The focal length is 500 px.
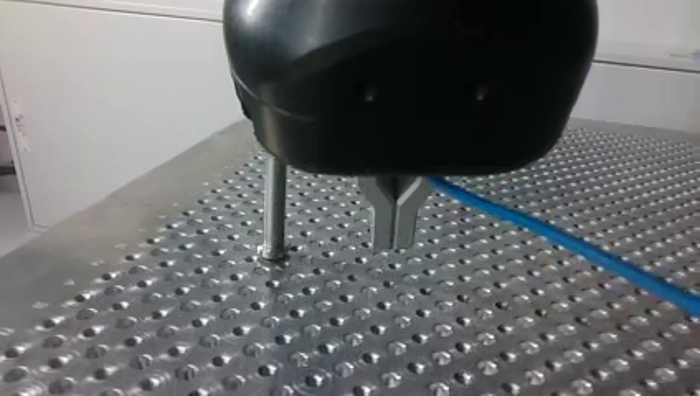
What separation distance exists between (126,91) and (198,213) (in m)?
1.127

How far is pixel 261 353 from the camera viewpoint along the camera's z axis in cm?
21.7

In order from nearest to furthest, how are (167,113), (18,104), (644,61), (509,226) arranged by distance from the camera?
(509,226) < (644,61) < (167,113) < (18,104)

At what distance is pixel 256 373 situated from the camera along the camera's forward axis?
206 mm

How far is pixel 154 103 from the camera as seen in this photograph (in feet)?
4.244

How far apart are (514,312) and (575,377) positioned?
0.152 ft

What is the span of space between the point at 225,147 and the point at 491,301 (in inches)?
11.27

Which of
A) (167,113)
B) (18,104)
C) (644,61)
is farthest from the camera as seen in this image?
(18,104)

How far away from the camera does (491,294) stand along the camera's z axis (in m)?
0.274

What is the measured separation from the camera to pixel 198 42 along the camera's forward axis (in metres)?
1.193

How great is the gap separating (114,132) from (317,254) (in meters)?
1.261

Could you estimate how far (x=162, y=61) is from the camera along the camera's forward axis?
1236 mm

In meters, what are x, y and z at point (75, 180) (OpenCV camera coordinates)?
(-0.817, -0.096, 1.466)

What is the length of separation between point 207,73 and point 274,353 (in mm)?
1134

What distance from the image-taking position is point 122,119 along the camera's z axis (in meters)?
1.336

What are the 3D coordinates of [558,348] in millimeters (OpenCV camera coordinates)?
(96, 64, 237)

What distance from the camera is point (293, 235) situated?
31.4 centimetres

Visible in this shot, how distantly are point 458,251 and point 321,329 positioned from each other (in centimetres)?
11.6

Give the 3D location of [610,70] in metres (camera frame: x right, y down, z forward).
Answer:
(0.536, -0.303, 1.062)

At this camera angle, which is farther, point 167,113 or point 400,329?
point 167,113

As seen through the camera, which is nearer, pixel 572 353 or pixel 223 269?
pixel 572 353

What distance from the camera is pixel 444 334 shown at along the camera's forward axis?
0.800ft
